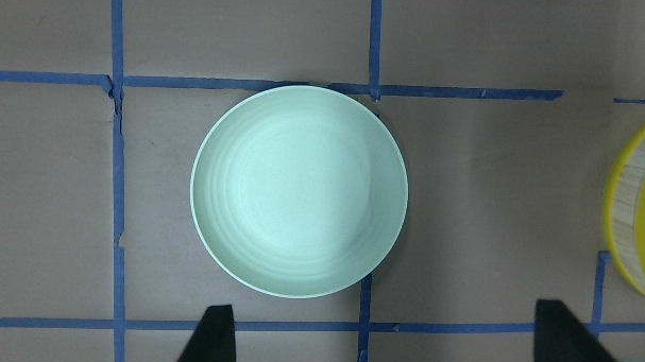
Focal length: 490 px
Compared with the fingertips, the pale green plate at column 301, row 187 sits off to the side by 5.6cm left.
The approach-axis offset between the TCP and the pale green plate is 31.9cm.
